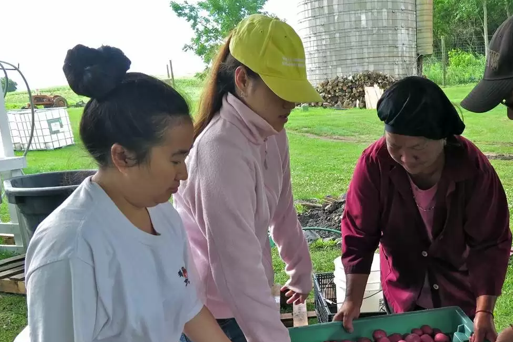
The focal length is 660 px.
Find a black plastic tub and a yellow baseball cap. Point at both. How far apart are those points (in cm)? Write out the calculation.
Black plastic tub: at (41, 194), depth ≈ 293.8 cm
Yellow baseball cap: at (273, 57), depth ≈ 151.1 cm
Difference in the image plane ≈ 116.3 cm
Depth difference = 293.8 - 151.1 = 142.7 cm
Distance = √(difference in the image plane² + depth difference²) = √(116.3² + 142.7²) = 184.1 cm
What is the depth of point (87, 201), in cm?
126.5
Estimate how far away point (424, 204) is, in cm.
194.9
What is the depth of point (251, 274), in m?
1.493
